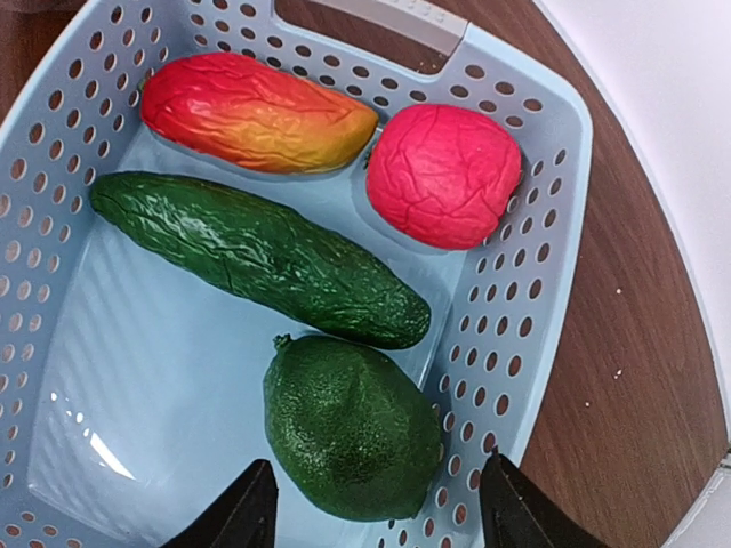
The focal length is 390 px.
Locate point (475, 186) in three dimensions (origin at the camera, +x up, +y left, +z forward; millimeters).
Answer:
(32, -40, 142)

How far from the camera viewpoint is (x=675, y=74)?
21.4cm

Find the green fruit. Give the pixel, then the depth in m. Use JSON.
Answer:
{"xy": [348, 422], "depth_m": 0.127}

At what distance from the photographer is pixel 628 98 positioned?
0.265m

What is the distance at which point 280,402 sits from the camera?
133mm

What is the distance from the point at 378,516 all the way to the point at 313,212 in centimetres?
14.1

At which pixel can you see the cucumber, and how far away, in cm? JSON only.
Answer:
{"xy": [257, 258], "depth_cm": 14.3}

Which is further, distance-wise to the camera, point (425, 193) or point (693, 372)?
point (693, 372)

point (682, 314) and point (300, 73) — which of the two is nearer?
point (300, 73)

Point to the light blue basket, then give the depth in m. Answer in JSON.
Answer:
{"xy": [548, 228], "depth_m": 0.139}

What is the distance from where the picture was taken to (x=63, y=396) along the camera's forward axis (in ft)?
0.485

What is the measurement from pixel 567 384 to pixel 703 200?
0.699 feet

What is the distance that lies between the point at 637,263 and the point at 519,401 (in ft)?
0.668

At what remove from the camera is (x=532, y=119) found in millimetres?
152

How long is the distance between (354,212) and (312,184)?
1.03 inches

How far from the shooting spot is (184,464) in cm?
16.0

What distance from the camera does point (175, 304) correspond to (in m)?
0.169

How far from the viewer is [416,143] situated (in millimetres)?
145

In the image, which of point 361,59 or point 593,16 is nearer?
point 361,59

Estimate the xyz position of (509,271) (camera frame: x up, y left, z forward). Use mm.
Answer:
(0, -59, 157)
